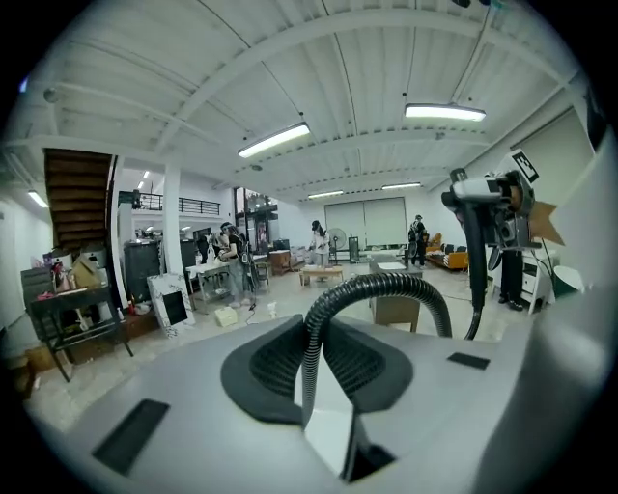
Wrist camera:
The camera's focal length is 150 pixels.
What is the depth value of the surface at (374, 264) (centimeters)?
180.2 centimeters

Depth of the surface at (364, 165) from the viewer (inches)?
127.4 inches

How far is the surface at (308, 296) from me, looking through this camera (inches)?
109.6 inches

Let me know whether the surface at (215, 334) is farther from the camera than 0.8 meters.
Yes

